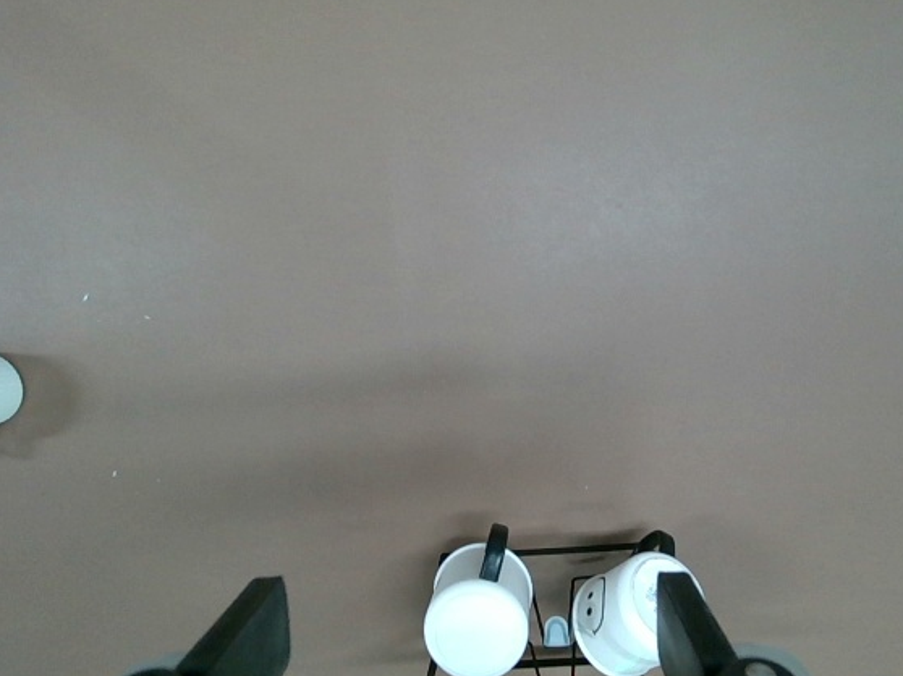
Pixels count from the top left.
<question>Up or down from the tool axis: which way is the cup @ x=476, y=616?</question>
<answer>down</answer>
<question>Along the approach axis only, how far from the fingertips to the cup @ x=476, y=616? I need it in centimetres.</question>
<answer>33.3 centimetres</answer>
